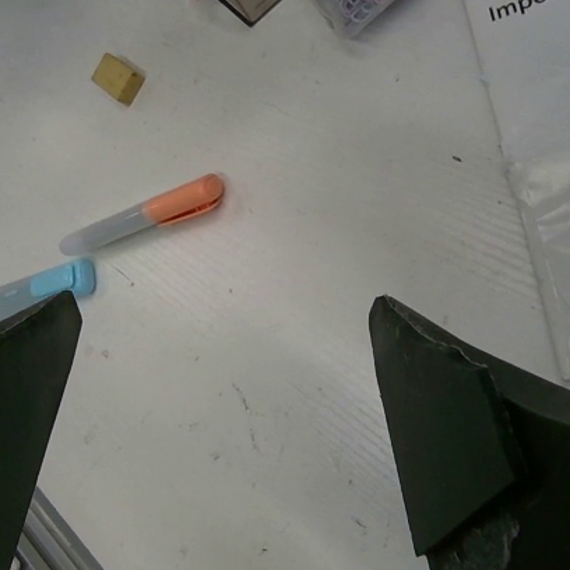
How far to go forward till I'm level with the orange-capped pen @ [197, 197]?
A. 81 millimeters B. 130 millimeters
B. 130 millimeters
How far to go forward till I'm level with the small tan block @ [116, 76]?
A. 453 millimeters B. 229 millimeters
B. 229 millimeters
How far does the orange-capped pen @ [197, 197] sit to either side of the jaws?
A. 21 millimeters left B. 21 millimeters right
A. 21 millimeters left
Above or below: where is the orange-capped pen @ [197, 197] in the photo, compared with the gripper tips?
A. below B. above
B. above
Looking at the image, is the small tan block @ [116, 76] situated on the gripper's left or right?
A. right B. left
B. left
